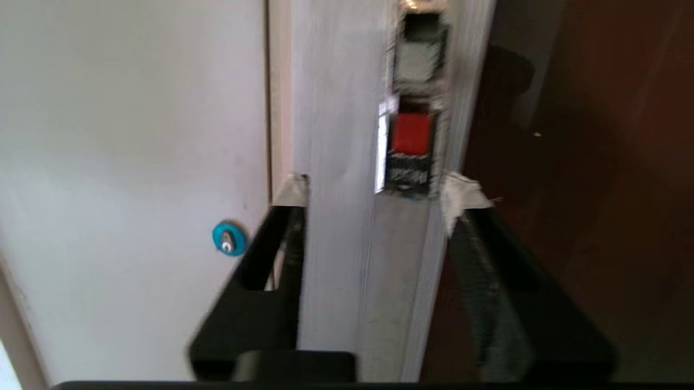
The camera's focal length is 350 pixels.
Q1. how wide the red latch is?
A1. 1.5 centimetres.

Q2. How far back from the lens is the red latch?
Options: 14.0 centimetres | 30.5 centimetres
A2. 14.0 centimetres

